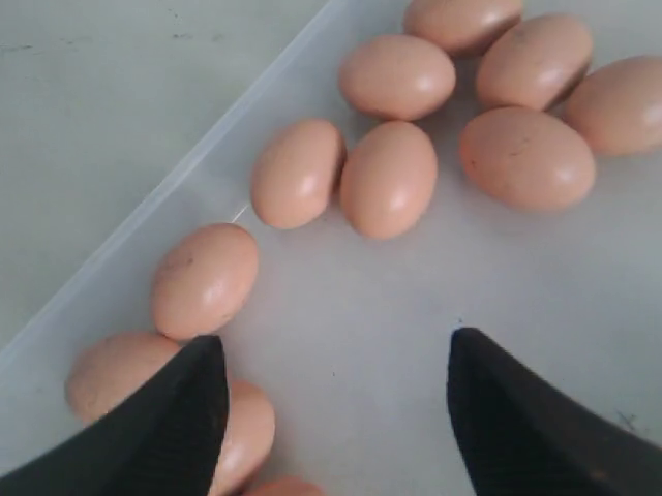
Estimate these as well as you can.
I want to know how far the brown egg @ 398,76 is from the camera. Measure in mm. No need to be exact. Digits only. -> 242
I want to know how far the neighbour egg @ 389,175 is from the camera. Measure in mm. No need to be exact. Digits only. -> 221
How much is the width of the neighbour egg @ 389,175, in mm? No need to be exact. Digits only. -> 41
